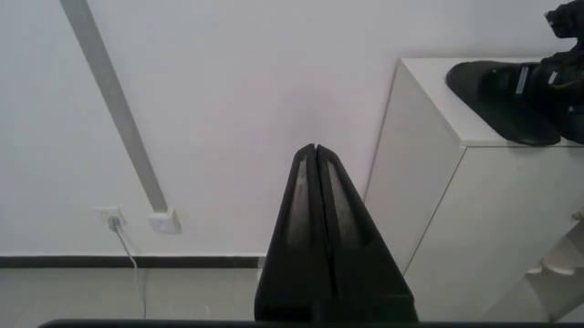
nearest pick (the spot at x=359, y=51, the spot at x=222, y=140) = spot at x=359, y=51
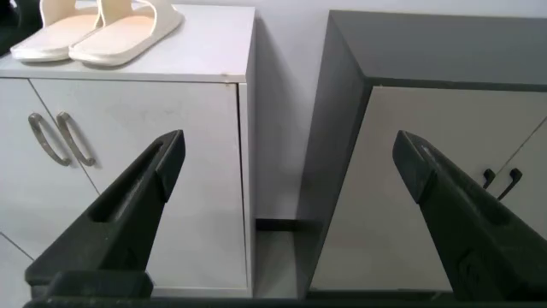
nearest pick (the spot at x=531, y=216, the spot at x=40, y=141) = spot at x=40, y=141
